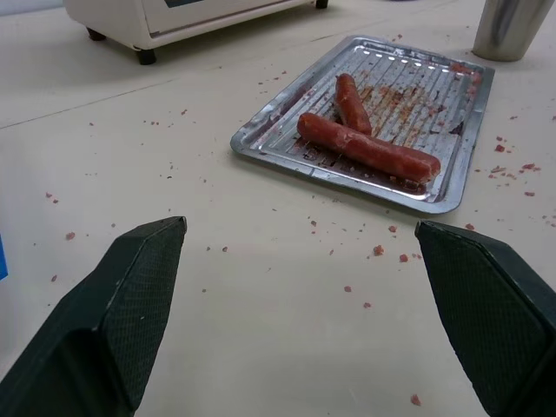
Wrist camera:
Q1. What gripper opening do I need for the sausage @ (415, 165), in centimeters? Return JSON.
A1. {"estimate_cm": 1.6}

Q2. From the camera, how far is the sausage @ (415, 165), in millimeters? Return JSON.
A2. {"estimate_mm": 193}

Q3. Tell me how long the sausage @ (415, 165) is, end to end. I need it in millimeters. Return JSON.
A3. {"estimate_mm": 90}

